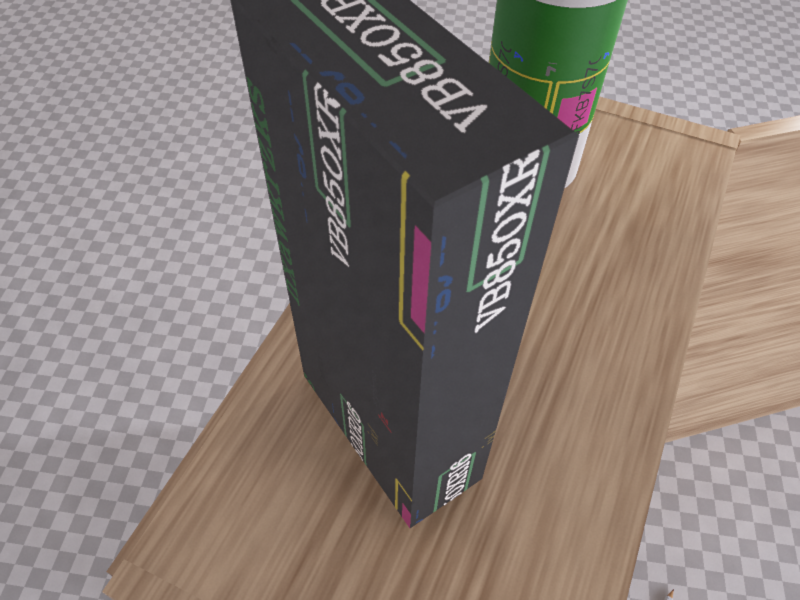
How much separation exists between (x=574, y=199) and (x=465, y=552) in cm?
20.9

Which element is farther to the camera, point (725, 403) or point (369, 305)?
point (725, 403)

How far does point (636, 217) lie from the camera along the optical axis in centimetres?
38.4

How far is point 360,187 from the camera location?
0.512ft

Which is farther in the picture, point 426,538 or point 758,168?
point 758,168

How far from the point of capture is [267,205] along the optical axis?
1082mm

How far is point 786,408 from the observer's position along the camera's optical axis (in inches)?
34.38

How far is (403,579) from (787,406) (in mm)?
771

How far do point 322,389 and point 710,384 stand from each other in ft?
1.866

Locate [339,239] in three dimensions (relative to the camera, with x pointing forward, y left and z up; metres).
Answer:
(0.185, 0.016, 0.016)

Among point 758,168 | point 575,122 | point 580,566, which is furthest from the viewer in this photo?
point 758,168

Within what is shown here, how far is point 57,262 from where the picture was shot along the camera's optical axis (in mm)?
1009

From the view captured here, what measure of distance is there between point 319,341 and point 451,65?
133mm

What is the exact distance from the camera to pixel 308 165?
0.179 metres

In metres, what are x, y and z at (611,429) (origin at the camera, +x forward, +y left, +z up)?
(0.307, -0.094, -0.057)

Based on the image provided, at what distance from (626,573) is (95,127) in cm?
117.2

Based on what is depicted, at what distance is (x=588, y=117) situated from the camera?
0.359m

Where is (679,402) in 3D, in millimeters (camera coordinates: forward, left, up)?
(751, -303, -111)

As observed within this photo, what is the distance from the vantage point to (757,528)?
2.596ft

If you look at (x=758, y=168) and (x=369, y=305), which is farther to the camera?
(x=758, y=168)

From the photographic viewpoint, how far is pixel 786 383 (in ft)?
2.616

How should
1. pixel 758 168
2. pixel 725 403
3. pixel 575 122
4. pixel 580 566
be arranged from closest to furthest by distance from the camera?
pixel 580 566, pixel 575 122, pixel 758 168, pixel 725 403
